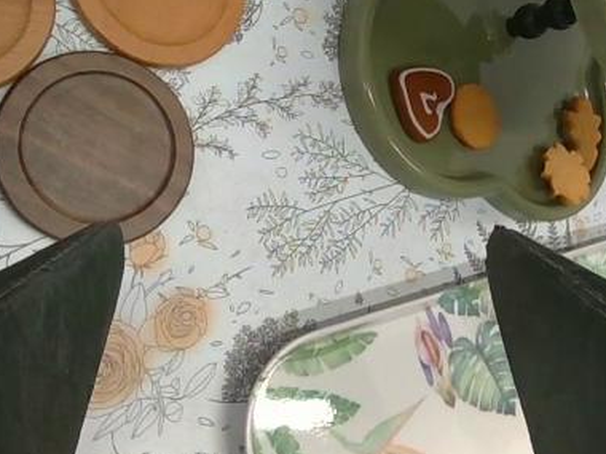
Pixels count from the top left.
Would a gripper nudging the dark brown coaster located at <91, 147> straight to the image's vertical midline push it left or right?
Right
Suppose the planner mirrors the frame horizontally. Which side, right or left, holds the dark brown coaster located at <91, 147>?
Right
